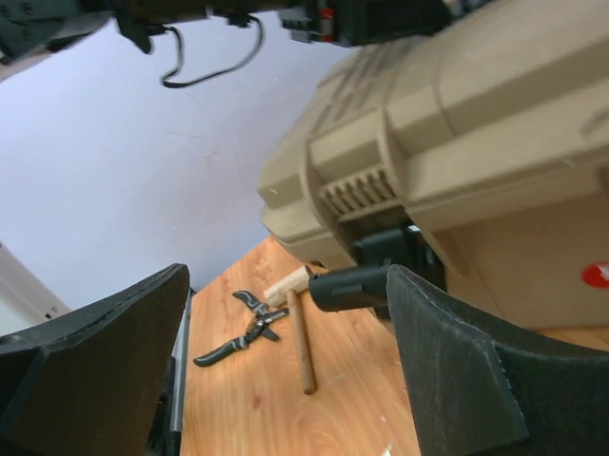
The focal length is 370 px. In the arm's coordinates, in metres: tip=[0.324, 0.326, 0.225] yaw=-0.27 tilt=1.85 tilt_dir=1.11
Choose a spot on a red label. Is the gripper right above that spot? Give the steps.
Red label: at (595, 275)
Going straight down, the gripper lands: below the image
Error right in the image ≈ 0.127 m
Error up in the image ≈ 0.053 m
Image right, in the arm's axes = (cos(yaw), sin(yaw)) = (cos(-0.27), sin(-0.27)) = (0.964, -0.267)
Image up, in the arm's axes = (-sin(yaw), cos(yaw)) = (0.267, 0.964)
Move = error right * image right + error up * image up = 0.127 * (0.964, -0.267) + 0.053 * (0.267, 0.964) = (0.137, 0.017) m
Goal = tip + move = (0.324, 0.326) + (0.137, 0.017) = (0.461, 0.343) m
Length of the move = sqrt(0.137^2 + 0.017^2) = 0.138 m
Lined up (within 0.02 m)? 0.138 >= 0.02, so no
